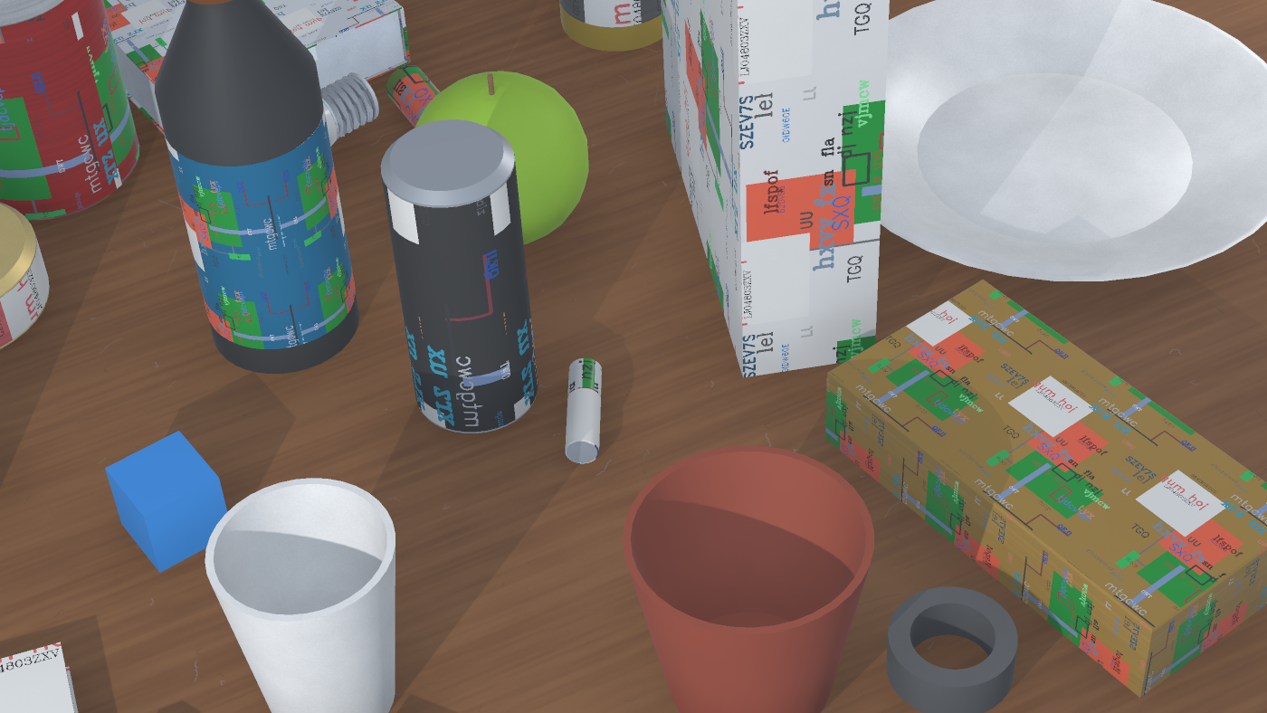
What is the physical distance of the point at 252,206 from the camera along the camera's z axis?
3.049 ft

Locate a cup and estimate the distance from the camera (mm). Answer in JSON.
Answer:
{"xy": [748, 571], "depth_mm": 869}

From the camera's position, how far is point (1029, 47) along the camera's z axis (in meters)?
1.129

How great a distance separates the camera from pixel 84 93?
1.041 metres

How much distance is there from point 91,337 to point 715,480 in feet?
1.086

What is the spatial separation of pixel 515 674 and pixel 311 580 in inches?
3.39

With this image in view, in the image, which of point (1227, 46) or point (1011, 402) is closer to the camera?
point (1011, 402)

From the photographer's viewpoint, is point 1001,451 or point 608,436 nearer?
point 1001,451

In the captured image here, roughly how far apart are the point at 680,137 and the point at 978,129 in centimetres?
14.7

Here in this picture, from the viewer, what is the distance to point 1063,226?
1.037 m

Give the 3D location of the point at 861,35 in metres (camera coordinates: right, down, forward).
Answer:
(0.087, -0.123, 0.864)

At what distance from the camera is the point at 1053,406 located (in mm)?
903

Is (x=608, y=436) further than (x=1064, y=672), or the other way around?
(x=608, y=436)

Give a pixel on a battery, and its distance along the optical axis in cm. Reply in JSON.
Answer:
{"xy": [584, 411], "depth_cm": 95.0}

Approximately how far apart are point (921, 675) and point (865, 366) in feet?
0.476

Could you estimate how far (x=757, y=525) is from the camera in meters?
0.856

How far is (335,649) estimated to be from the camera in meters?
0.800

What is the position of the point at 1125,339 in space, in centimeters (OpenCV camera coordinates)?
(21.5, -0.7, 98.7)

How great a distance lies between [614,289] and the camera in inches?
40.37
